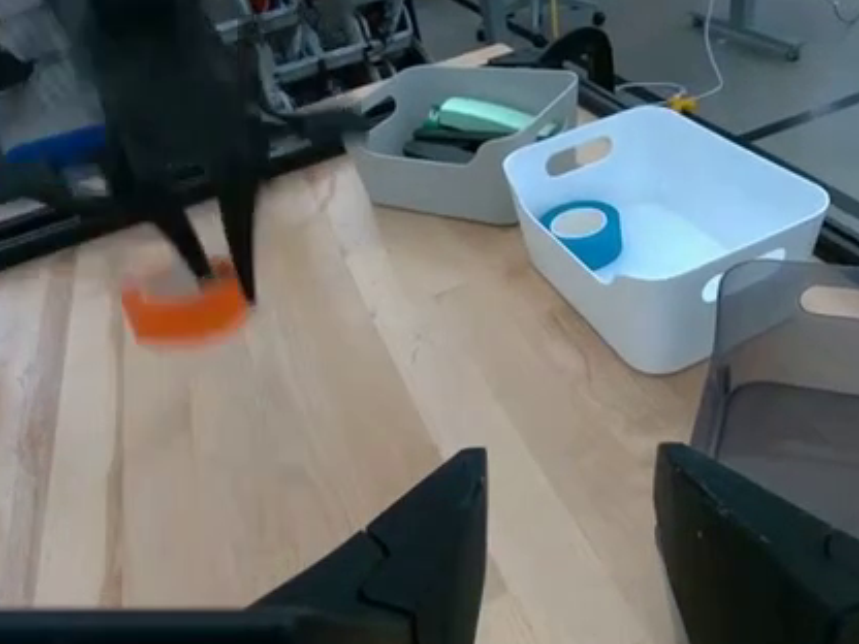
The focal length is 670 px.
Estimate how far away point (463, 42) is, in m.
3.181
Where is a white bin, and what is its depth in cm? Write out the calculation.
Pixel: (719, 209)
Opposite edges: (566, 298), (726, 140)
Apparent span = √((726 - 566)² + (298 - 140)²) = 225 px
Physical span ≈ 15.6 cm
Distance = focal length × physical span / apparent span = 670 × 15.6 / 225 = 46.5 cm
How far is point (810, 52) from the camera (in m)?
2.960
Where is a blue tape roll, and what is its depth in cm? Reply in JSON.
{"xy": [591, 242], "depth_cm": 48.4}
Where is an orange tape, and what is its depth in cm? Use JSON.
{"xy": [197, 318], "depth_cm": 33.6}
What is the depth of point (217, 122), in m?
0.302
